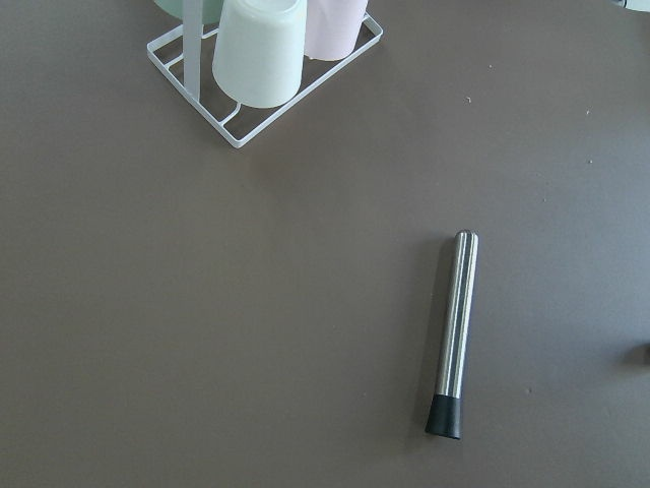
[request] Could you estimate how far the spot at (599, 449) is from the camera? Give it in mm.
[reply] ~490 millimeters
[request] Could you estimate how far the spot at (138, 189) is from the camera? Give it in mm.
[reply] ~437 millimeters
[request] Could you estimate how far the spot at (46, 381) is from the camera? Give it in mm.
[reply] ~376 millimeters
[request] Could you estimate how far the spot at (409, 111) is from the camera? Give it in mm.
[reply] ~542 millimeters
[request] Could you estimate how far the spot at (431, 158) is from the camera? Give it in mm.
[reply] ~532 millimeters
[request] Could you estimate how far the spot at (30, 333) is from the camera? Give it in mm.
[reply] ~383 millimeters
